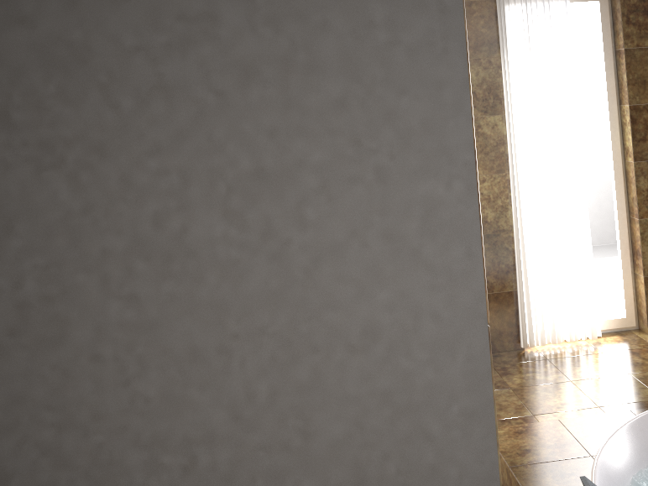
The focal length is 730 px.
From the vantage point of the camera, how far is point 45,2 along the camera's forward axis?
1.58ft

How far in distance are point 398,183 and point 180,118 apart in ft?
0.52

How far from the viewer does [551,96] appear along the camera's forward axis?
14.3 feet

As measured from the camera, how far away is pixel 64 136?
0.50 metres

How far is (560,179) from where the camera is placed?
443 cm

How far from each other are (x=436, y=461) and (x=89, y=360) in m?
0.25

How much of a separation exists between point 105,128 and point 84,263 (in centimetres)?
9

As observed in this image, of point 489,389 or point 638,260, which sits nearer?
point 489,389

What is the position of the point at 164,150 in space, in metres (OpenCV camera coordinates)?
(-0.11, -0.06, 0.51)

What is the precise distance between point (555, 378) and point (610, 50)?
6.62 feet

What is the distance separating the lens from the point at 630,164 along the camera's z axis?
14.8ft

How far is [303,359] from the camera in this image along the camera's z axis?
539 millimetres

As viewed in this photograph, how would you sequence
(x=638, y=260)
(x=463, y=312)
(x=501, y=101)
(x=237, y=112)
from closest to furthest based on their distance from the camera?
(x=237, y=112)
(x=463, y=312)
(x=501, y=101)
(x=638, y=260)

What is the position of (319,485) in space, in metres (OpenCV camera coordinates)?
(0.00, 0.16, 0.56)

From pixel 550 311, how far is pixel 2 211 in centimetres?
436

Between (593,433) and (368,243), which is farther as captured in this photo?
(593,433)

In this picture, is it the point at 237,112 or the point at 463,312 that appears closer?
the point at 237,112

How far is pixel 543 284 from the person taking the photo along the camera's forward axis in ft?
14.8

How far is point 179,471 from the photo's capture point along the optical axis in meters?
0.55

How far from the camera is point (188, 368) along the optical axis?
1.75 ft

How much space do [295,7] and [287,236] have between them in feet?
0.53

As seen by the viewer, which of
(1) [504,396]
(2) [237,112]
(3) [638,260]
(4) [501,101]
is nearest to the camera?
(2) [237,112]

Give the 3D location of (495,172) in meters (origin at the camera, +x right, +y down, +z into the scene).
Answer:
(1.05, -0.42, 4.42)
